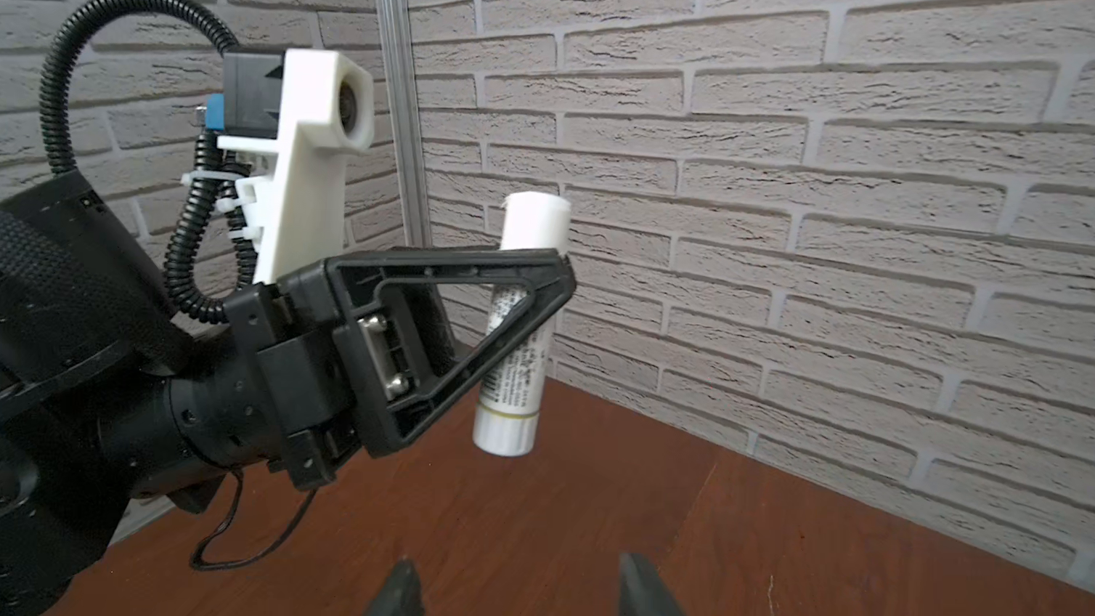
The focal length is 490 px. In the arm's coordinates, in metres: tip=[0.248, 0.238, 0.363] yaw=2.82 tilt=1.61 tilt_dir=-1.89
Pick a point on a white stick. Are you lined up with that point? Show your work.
White stick: at (535, 221)
Going straight down, the gripper lands: below the picture
Error right in the picture ≈ 0.010 m
Error up in the picture ≈ 0.105 m
Picture right, in the arm's axes = (cos(yaw), sin(yaw)) = (cos(2.82), sin(2.82)) = (-0.949, 0.316)
Picture up, in the arm's axes = (-sin(yaw), cos(yaw)) = (-0.316, -0.949)
Move = error right · picture right + error up · picture up = 0.010 · (-0.949, 0.316) + 0.105 · (-0.316, -0.949) = (-0.043, -0.096) m
Goal = tip + move = (0.248, 0.238) + (-0.043, -0.096) = (0.205, 0.142) m
Distance to move = √((-0.043)² + (-0.096)²) = 0.105 m
Lined up (within 0.02 m)? 0.105 ≥ 0.02, so no
